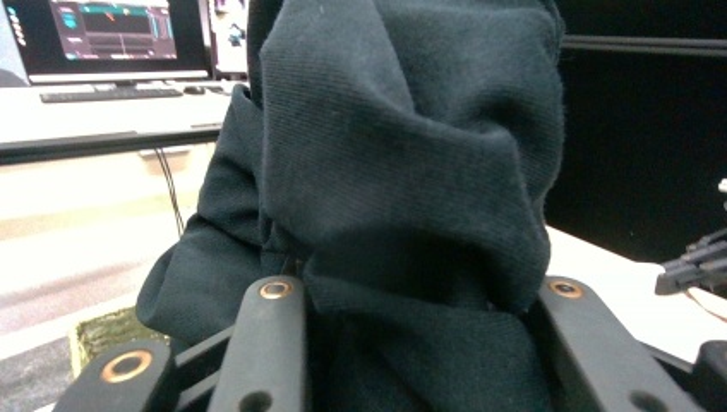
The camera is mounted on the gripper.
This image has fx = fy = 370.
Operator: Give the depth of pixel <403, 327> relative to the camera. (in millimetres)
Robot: 64
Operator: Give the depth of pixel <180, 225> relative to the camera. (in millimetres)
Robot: 1378
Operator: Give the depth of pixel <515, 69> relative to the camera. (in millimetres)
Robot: 60
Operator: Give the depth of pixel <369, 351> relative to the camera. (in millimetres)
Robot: 69
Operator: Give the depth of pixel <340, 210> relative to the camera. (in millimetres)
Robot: 64
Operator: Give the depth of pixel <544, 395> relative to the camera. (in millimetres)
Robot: 64
